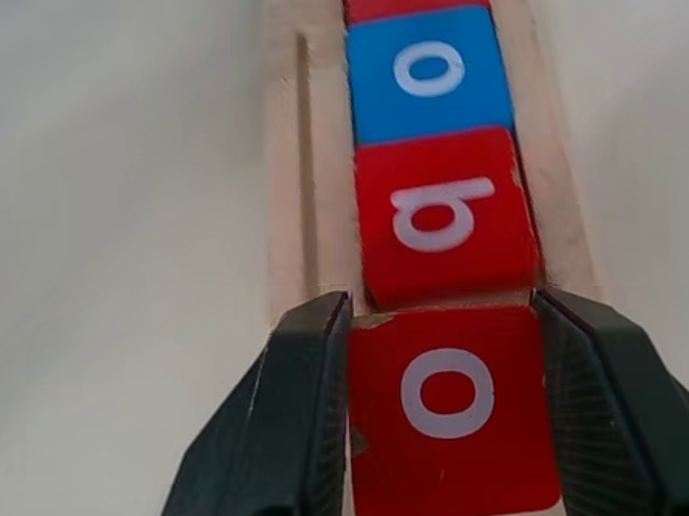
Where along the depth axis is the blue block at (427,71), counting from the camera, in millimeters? 122
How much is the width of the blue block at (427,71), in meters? 0.03
